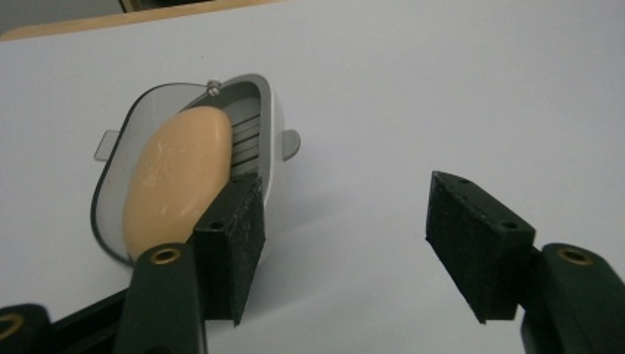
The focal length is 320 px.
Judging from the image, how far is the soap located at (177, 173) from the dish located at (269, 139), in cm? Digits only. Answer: 4.5
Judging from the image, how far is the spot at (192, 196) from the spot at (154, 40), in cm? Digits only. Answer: 25.9
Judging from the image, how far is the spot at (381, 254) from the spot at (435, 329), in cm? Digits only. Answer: 4.7
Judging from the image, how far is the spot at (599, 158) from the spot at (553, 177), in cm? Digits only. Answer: 4.9
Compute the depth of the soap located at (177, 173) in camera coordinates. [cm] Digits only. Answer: 14.9
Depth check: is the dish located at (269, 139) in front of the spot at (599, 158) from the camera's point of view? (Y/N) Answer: Y
